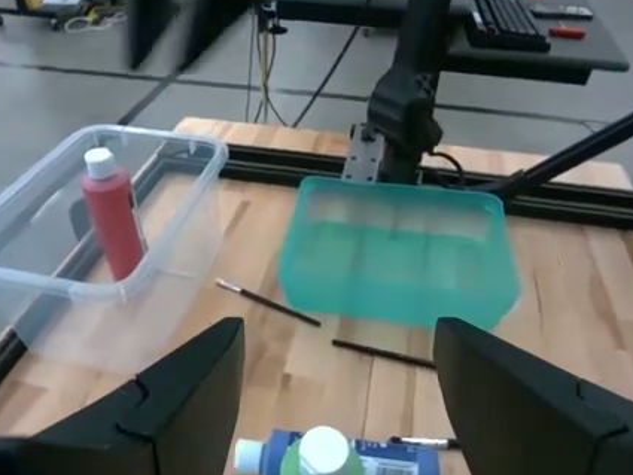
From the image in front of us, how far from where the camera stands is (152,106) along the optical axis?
2844 millimetres

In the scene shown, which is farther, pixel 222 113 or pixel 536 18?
pixel 222 113

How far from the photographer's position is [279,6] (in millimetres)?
1090

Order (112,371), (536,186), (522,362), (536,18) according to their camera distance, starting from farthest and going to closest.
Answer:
(536,18) → (536,186) → (112,371) → (522,362)

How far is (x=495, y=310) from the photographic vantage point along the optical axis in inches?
19.87

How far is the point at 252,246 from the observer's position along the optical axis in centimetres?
63.2

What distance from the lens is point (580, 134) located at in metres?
2.626

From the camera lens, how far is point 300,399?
0.462 metres

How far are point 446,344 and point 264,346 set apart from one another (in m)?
0.427

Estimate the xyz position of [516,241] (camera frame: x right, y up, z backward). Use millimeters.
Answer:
(266, -6, -654)

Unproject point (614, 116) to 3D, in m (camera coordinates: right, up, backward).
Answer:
(1.670, 0.676, -2.770)

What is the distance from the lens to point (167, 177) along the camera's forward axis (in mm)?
604

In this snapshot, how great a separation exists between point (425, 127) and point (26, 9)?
4.357 metres

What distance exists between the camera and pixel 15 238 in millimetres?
468

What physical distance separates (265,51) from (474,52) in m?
0.531

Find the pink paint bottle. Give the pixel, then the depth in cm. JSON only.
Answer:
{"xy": [113, 215], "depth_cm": 48.0}

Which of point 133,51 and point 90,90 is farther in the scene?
point 90,90

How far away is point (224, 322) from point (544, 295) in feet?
1.834
